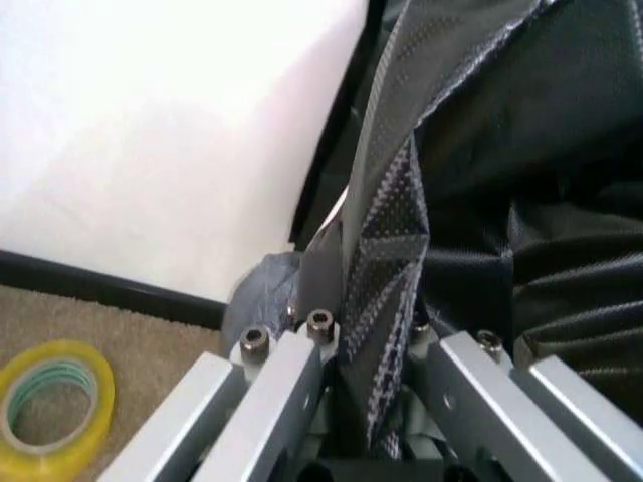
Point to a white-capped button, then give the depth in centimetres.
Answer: white-capped button not visible
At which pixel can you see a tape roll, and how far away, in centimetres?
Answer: (x=53, y=407), 40.0 centimeters
